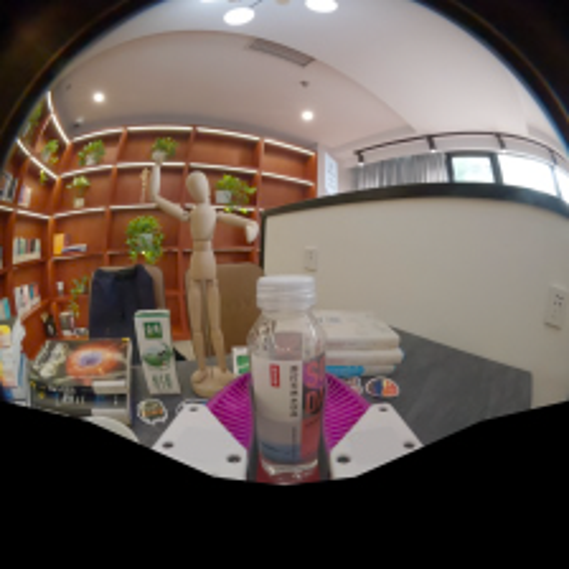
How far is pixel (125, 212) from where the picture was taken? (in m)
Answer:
Approx. 1.72 m.
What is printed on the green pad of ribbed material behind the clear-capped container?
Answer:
The ribbed material is purple-pink, not green, and no print is plain to see on it.
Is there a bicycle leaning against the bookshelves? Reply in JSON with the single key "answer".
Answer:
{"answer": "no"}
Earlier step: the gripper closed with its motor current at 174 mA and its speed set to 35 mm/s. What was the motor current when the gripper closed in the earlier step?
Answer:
The motor current was 174 mA.
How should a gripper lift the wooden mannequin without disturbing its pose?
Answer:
Grip the torso gently, avoiding the arms.
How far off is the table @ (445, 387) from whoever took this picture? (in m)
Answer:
Approx. 0.28 m.
